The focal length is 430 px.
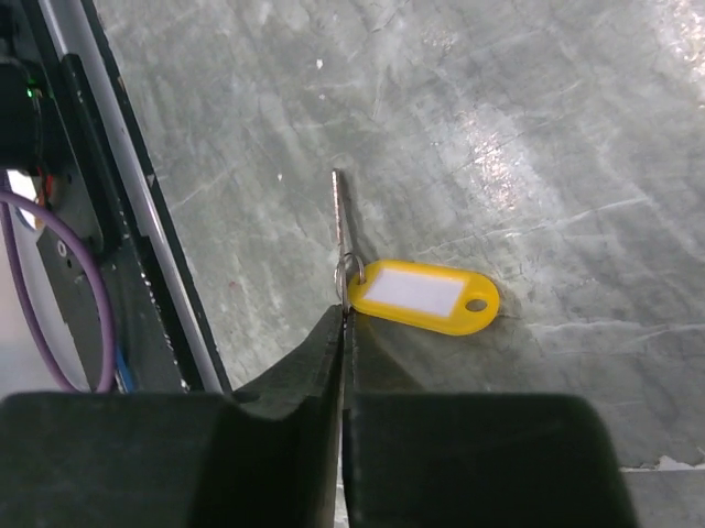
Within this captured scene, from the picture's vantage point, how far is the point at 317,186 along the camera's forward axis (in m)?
0.160

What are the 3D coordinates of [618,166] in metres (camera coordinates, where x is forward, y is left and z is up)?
(0.104, -0.063, 0.023)

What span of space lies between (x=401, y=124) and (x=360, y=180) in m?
0.024

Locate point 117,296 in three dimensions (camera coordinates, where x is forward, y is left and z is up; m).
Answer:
(0.264, 0.149, -0.021)

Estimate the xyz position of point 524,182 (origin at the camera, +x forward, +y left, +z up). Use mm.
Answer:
(117, -45, 22)

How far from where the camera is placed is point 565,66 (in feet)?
0.352

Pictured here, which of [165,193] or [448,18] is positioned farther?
[165,193]

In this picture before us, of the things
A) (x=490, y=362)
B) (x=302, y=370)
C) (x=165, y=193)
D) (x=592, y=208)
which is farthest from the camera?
(x=165, y=193)

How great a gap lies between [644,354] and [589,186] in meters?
0.044

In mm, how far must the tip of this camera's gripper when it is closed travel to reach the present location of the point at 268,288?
50

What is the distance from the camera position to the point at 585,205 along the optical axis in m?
0.110

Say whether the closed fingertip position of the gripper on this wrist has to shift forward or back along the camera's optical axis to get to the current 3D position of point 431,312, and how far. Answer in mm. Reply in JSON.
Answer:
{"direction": "back", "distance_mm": 20}

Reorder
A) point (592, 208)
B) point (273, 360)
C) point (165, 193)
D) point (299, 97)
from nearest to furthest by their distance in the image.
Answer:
point (592, 208) < point (299, 97) < point (273, 360) < point (165, 193)

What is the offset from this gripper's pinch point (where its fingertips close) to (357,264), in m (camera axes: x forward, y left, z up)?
(0.004, -0.004, 0.017)

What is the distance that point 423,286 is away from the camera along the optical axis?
0.134m

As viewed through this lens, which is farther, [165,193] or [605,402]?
[165,193]

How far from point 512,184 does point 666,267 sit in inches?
1.66

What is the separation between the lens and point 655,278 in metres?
0.104

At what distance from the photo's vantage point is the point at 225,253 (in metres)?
0.198

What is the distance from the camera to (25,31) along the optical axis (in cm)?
25.8

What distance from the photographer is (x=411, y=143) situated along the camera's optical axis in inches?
5.33

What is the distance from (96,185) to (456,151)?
0.220 metres

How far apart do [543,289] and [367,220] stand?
61mm

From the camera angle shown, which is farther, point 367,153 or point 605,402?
point 367,153

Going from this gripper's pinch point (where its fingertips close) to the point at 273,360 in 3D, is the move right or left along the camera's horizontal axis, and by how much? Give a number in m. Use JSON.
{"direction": "left", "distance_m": 0.033}

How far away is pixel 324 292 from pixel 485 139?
0.081 meters

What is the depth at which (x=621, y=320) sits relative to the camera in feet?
0.359
